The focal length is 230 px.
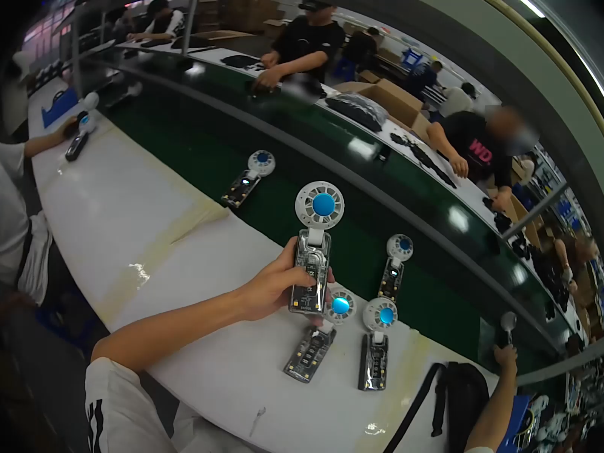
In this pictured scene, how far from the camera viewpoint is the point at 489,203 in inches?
36.89

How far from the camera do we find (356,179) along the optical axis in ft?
2.109

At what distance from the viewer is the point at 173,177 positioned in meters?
0.450

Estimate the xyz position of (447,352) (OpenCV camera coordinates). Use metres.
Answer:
(0.326, 0.286, 0.393)

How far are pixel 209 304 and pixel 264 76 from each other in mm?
950

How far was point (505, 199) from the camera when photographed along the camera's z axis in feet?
3.107

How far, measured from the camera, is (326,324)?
0.353 metres

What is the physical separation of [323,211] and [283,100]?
0.861 m

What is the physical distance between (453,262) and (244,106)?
38.35 inches

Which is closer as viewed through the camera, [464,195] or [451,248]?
[451,248]

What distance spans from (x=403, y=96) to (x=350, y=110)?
38.24 inches

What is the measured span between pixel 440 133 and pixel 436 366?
1.086 meters

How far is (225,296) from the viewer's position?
0.266 meters

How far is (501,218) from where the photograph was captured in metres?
0.871

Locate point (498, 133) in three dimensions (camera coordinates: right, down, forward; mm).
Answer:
(1405, -706, 1134)

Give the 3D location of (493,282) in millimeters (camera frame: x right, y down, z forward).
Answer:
(628, 180, 557)

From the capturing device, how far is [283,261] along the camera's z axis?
28.9 cm

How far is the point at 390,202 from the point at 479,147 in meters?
0.898

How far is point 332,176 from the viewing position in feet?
2.076
